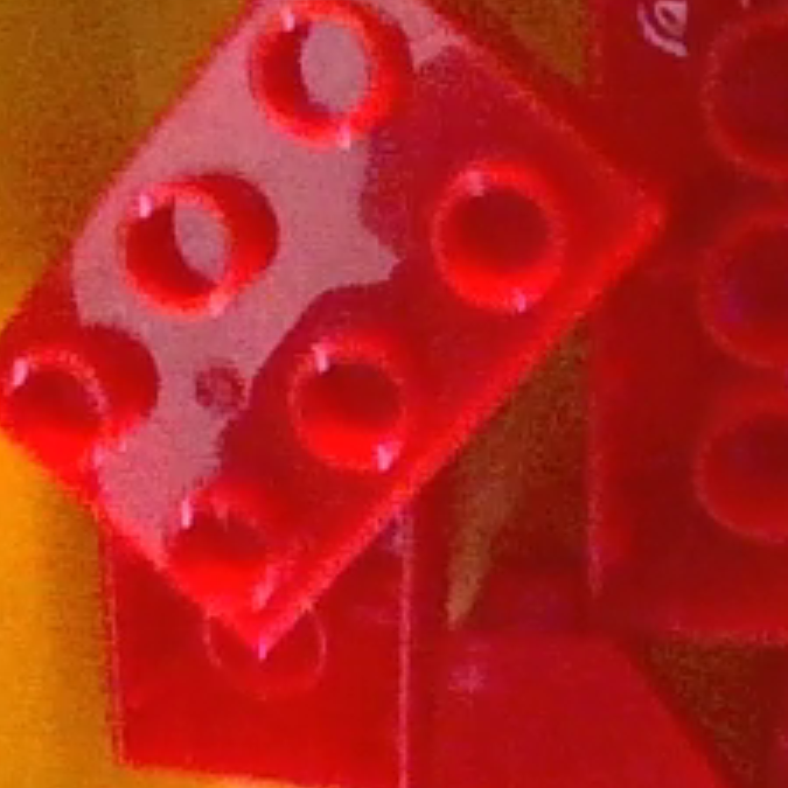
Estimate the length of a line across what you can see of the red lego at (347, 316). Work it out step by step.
Actual span: about 3.1 cm
Edge pixels: (148, 134), (472, 429)
Apparent span = sqrt((472 - 148)^2 + (429 - 134)^2) = 438 px
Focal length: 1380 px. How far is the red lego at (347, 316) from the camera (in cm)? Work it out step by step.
Depth = focal length * actual span / apparent span = 1380 * 3.1 / 438 = 9.8 cm
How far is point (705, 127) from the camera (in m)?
0.108
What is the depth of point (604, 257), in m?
0.095
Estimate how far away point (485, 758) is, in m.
0.122
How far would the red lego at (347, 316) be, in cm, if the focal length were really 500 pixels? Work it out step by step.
Depth = focal length * actual span / apparent span = 500 * 3.1 / 438 = 3.5 cm
